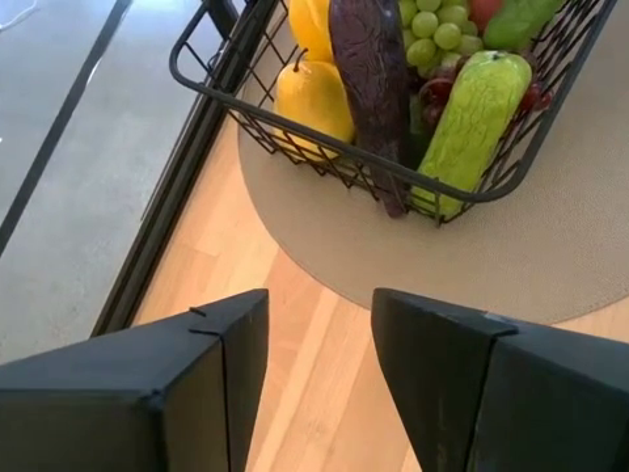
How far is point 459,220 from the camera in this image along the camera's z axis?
330 millimetres

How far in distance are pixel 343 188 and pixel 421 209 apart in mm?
67

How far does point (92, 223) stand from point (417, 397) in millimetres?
1443

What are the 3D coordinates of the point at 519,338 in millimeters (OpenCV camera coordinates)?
(30, 15, 64)

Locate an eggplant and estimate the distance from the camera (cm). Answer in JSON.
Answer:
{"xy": [370, 91], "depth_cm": 27.6}

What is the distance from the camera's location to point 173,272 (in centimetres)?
36.8

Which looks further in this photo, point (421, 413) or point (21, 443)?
point (421, 413)

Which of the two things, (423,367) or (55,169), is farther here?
(55,169)

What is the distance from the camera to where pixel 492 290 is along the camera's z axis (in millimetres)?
310

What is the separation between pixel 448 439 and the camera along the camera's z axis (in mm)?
77

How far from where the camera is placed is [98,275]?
1249mm

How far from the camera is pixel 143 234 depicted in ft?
1.197

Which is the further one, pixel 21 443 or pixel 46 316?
pixel 46 316

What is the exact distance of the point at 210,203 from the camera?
0.384 meters

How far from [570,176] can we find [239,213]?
0.261 meters

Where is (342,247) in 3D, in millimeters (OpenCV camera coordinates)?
(22, 9, 342)

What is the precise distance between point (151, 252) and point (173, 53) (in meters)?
0.167

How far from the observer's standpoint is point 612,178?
1.044ft
